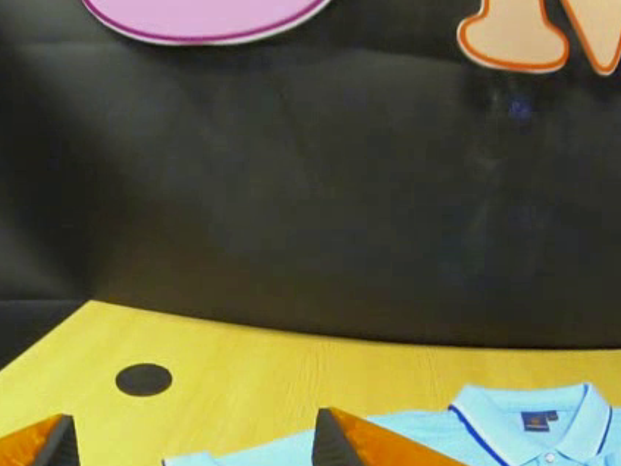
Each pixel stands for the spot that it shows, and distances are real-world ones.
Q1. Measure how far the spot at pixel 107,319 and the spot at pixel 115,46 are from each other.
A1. 31.6 cm.

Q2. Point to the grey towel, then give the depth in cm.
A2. No grey towel in this image.

